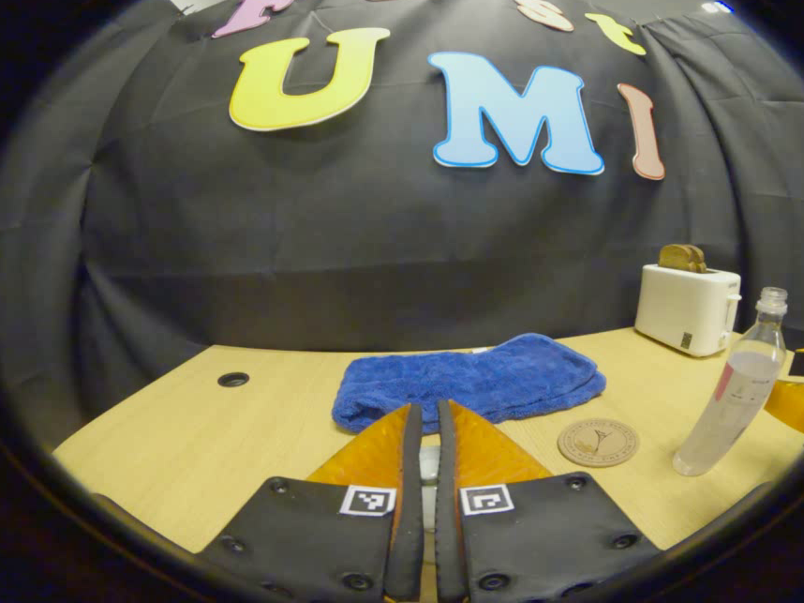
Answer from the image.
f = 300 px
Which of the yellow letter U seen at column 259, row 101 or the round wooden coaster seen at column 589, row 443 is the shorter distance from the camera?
the round wooden coaster
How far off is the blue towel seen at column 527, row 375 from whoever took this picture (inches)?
15.0in
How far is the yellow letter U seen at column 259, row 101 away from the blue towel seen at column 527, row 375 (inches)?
28.9in
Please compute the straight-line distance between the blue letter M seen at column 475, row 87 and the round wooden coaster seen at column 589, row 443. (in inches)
28.0in
